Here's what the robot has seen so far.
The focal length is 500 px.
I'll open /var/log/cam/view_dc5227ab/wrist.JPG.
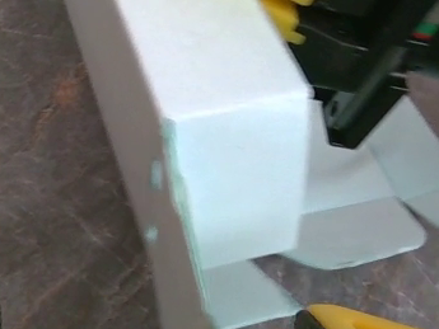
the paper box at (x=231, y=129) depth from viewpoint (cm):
11
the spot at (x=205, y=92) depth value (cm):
11
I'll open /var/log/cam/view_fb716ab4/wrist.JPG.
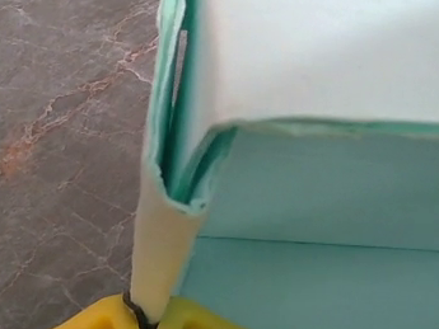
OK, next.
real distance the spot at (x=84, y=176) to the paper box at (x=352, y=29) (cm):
12
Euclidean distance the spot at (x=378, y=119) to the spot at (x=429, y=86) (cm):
1
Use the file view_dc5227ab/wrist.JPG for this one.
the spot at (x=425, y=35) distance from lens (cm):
14
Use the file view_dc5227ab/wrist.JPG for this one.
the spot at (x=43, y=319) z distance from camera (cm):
17
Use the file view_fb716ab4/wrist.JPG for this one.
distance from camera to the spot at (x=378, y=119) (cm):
6
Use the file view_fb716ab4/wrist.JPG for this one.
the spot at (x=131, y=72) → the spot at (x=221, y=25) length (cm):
14
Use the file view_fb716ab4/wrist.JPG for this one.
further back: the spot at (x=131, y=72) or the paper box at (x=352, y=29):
spot at (x=131, y=72)
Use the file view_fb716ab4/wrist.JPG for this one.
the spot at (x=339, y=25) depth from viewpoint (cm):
7
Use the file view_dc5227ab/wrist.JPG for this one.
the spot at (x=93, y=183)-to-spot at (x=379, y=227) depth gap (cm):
6
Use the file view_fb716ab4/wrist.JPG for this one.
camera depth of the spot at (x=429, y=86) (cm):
6
